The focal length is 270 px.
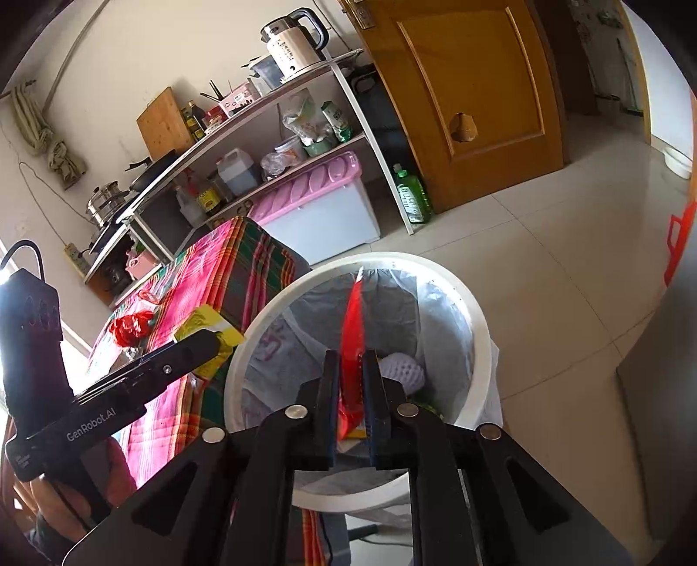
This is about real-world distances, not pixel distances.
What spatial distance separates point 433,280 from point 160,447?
11.48 inches

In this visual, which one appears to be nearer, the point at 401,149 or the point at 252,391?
the point at 252,391

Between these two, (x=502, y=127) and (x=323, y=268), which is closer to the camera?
(x=323, y=268)

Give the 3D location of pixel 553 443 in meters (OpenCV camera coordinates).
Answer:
(0.445, 0.323, 0.379)

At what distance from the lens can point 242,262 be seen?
0.401 metres

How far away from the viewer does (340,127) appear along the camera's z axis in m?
0.985

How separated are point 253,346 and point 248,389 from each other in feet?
0.157

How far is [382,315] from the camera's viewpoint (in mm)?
325

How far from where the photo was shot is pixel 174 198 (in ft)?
3.865

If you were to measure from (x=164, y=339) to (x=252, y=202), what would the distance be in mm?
1114

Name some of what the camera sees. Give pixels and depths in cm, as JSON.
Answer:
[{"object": "red packet", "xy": [352, 344], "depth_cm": 12.2}]

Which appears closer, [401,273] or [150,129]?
[401,273]

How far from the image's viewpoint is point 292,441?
2.66 inches

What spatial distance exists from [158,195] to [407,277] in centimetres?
138.8

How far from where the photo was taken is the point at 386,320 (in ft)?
1.080

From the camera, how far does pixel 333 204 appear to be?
968 millimetres

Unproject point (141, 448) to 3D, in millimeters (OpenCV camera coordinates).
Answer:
(-204, 154, 172)

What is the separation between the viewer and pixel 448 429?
0.073 m
